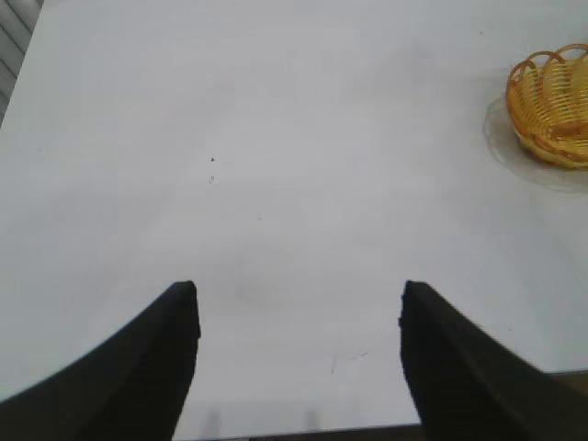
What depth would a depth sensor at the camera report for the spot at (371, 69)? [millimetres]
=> Approximately 460 mm
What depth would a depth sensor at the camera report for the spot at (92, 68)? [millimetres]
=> Approximately 467 mm
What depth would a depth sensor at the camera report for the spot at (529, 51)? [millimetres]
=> Approximately 465 mm
